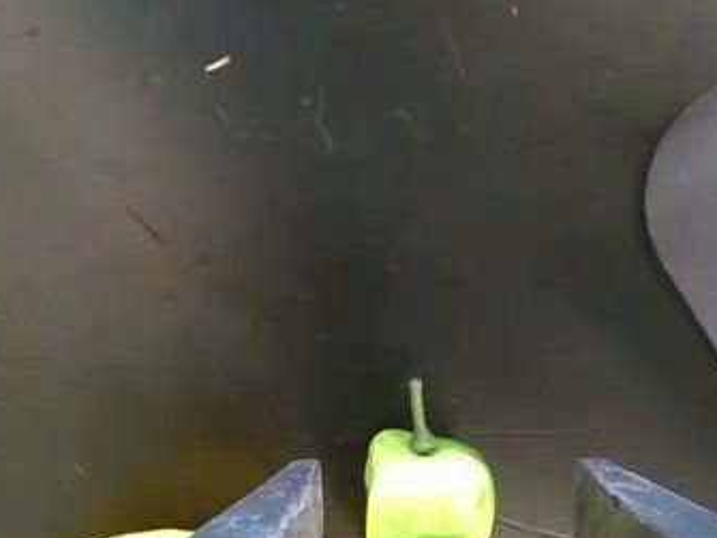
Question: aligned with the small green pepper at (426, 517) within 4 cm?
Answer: yes

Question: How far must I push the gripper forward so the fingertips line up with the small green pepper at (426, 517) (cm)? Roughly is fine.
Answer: 2 cm

